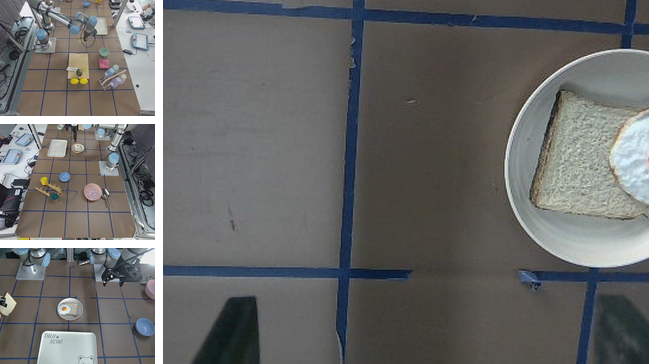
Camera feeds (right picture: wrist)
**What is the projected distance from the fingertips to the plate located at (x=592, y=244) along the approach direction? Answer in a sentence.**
Along the tool axis, the plate located at (x=592, y=244) sits beyond the tool tip by 34.6 centimetres.

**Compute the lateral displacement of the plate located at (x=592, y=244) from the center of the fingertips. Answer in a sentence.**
In the left-right direction, the plate located at (x=592, y=244) is displaced from the claw by 18.3 centimetres to the right.

